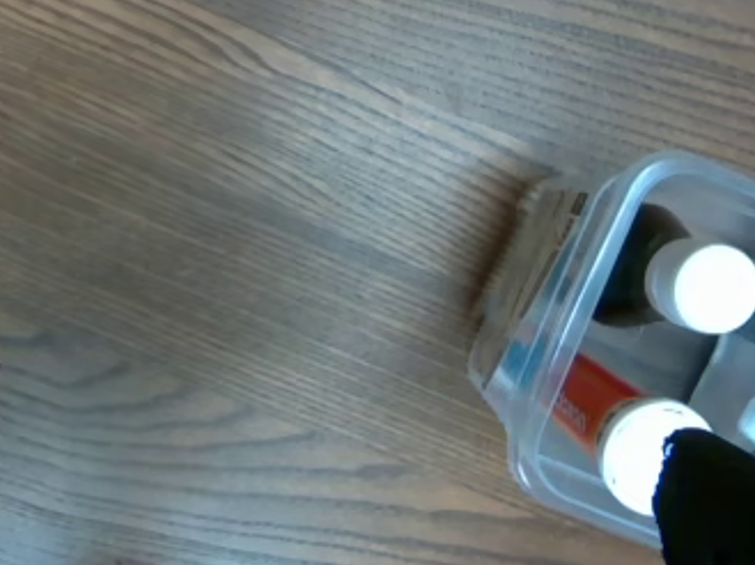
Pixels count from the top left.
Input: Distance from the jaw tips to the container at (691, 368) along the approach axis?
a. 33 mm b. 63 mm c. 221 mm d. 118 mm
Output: c
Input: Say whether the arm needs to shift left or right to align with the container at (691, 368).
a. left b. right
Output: b
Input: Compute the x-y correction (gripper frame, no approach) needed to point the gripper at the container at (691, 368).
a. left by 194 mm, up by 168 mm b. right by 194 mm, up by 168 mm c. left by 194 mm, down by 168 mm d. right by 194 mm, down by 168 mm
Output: d
